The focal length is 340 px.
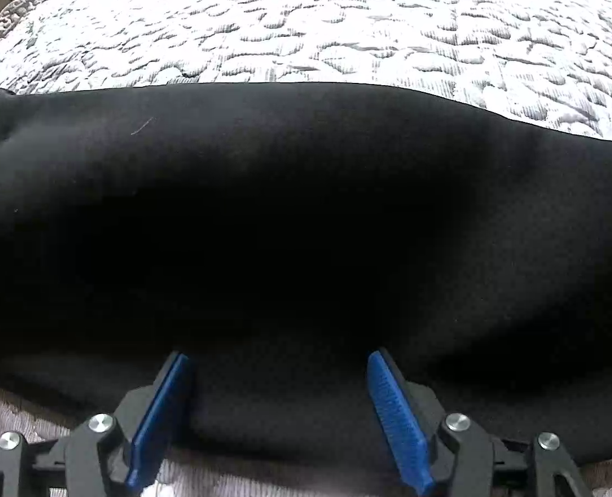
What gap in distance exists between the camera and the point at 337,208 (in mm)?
110

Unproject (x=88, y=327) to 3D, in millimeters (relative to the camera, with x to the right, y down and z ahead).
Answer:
(-89, 31, 115)

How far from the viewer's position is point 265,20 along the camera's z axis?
0.171 m

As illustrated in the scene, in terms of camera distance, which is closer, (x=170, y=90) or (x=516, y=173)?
(x=516, y=173)

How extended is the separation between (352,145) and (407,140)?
1.9 centimetres

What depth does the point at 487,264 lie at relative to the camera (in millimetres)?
102

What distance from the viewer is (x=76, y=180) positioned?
0.111 metres

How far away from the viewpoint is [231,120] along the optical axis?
0.116m

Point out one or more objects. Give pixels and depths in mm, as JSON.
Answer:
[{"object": "quilted mattress", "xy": [333, 14], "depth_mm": 164}, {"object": "pants", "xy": [278, 233], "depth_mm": 112}]

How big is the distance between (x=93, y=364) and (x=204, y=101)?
0.383ft

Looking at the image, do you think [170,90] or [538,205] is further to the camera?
[170,90]

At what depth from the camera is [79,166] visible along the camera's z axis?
4.41 inches

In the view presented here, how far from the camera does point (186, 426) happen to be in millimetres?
101

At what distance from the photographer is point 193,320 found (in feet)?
0.371

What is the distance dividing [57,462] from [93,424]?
0.015 m

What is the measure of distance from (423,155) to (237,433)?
114 millimetres

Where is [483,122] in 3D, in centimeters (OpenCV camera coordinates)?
(6.8, -4.9, 11.0)

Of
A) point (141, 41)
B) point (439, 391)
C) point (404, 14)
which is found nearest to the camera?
point (439, 391)
